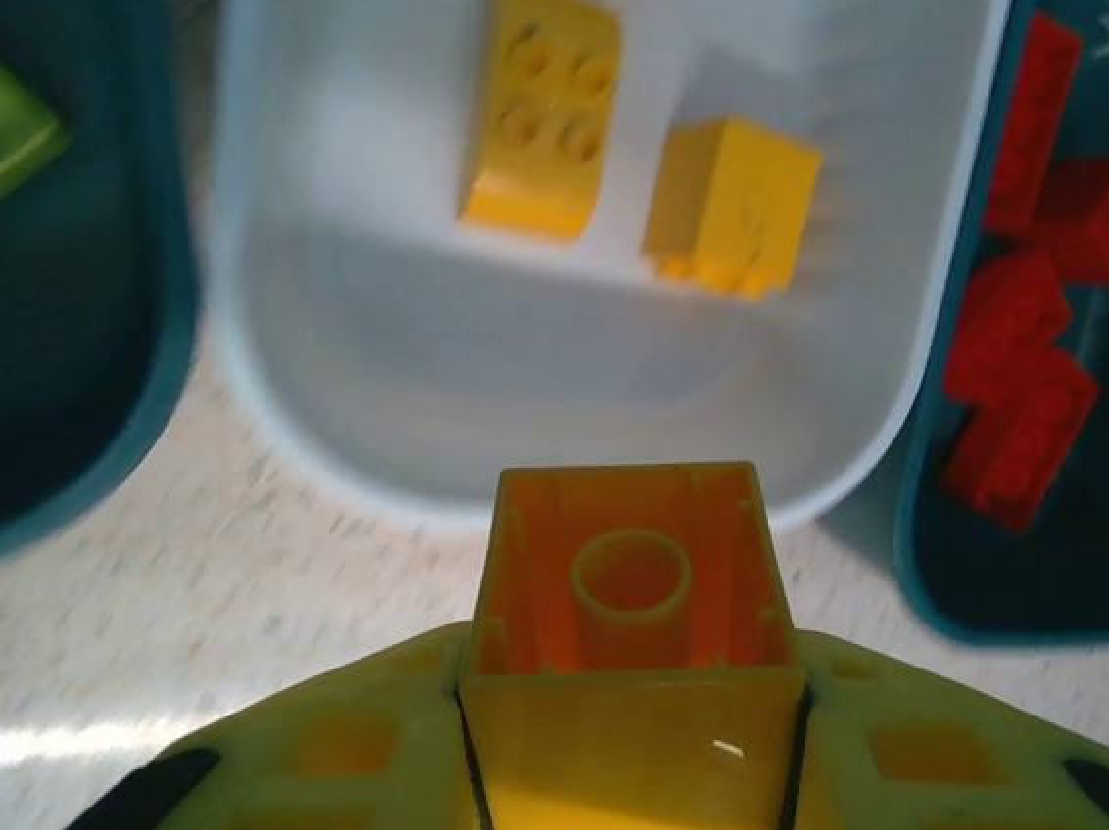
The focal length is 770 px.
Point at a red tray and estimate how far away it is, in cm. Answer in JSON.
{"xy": [1098, 570], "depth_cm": 28.3}
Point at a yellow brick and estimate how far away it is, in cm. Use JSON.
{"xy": [631, 580], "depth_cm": 9.3}
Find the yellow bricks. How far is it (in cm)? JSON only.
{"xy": [539, 110], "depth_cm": 18.5}
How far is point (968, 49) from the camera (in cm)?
18.5
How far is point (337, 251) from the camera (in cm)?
18.9
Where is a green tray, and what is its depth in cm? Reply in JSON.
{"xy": [79, 316], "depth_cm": 16.8}
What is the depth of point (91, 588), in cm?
18.4
